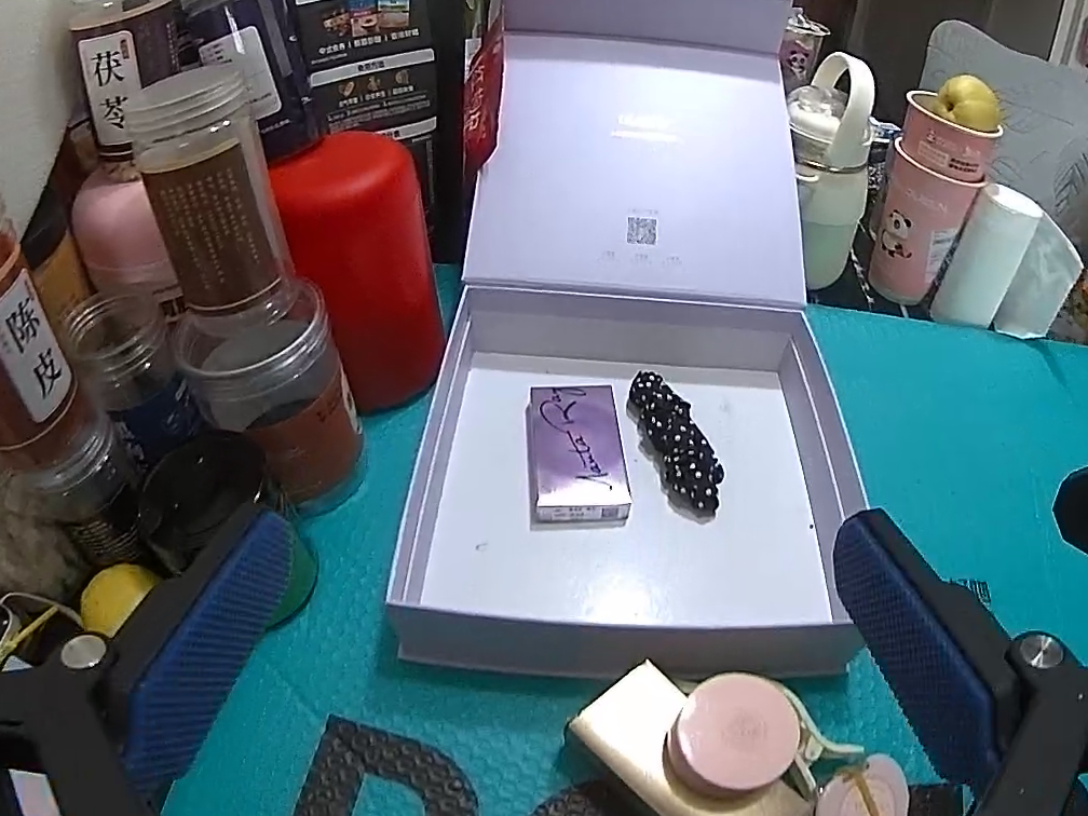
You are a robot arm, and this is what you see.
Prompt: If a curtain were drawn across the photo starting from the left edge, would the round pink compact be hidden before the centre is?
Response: No

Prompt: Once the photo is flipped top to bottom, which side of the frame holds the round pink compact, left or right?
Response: Right

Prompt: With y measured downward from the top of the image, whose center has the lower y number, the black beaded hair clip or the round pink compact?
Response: The black beaded hair clip

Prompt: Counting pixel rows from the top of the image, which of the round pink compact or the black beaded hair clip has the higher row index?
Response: The round pink compact

